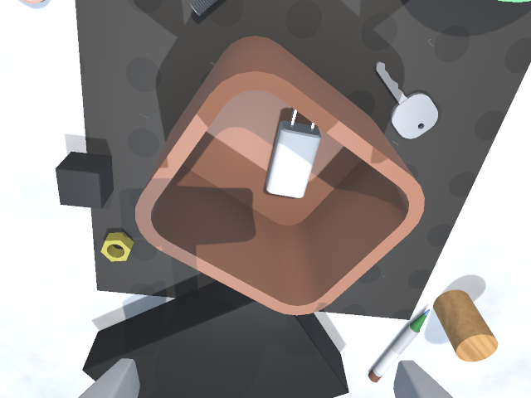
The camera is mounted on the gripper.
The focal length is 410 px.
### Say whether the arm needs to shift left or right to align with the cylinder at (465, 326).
Right

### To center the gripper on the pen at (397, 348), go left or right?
Right

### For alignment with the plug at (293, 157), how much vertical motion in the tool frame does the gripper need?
15 mm up

